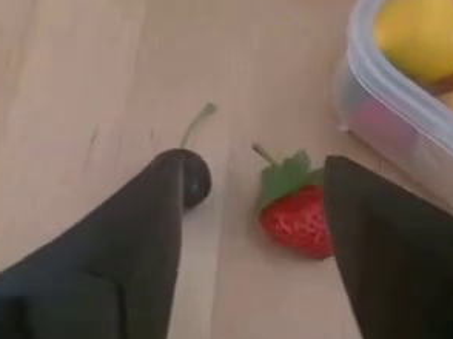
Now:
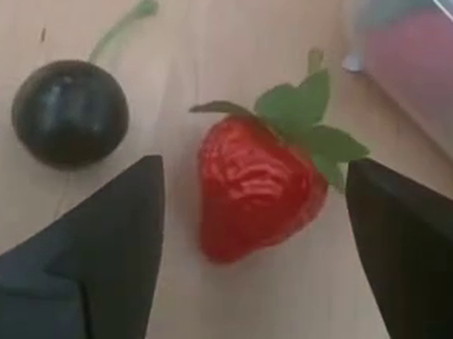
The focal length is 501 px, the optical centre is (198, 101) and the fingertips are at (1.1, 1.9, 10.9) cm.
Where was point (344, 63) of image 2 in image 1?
[338, 127]
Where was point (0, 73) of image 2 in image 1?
[131, 159]
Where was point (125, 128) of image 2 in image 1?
[210, 184]
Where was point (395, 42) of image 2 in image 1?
[364, 114]
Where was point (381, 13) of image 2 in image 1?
[354, 97]
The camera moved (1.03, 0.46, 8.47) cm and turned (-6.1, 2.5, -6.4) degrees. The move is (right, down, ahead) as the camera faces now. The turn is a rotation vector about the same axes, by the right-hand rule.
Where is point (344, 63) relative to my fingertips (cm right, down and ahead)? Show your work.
In image 1: (338, 127)
Lens distortion: small
With the camera's turn undone = (338, 127) rotated by (6.1, -2.5, 6.4) degrees = (314, 88)
Parallax in x = 314 - 344 = -30 px
Pixels from centre = 314 - 198 = 116 px
Depth = (focal length * move right - pixels from centre * move ahead) / parallax = (501 * 1.03 - 116 * 8.47) / (-30) = (516.03 - 982.52) / (-30) = -466.49 / (-30) = 15.5 cm
Right of the camera = (x - centre x) * depth / focal length = (344 - 198) * 15.5 / 501 = 4.5 cm
Down from the camera = (y - centre y) * depth / focal length = (63 - 101) * 15.5 / 501 = -1.2 cm
From the fingertips = (right, down, depth) - fingertips = (4.5, -1.2, 15.5) - (1.1, 1.9, 10.9) = (3.4, -3.1, 4.6) cm
Between the fingers? no
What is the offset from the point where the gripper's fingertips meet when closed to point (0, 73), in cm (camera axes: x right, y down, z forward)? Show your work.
In image 1: (131, 159)
Lens distortion: small
With the camera's turn undone = (131, 159) rotated by (6.1, -2.5, 6.4) degrees = (106, 97)
Parallax in x = 106 - 0 = 106 px
Pixels from centre = 106 - 198 = -92 px
Depth = (focal length * move right - pixels from centre * move ahead) / parallax = (501 * 1.03 - (-92) * 8.47) / 106 = (516.03 - (-779.24)) / 106 = 1295.27 / 106 = 12.2 cm
Right of the camera = (x - centre x) * depth / focal length = (0 - 198) * 12.2 / 501 = -4.8 cm
Down from the camera = (y - centre y) * depth / focal length = (73 - 101) * 12.2 / 501 = -0.7 cm
From the fingertips = (right, down, depth) - fingertips = (-4.8, -0.7, 12.2) - (1.1, 1.9, 10.9) = (-5.9, -2.6, 1.3) cm
Between the fingers? no
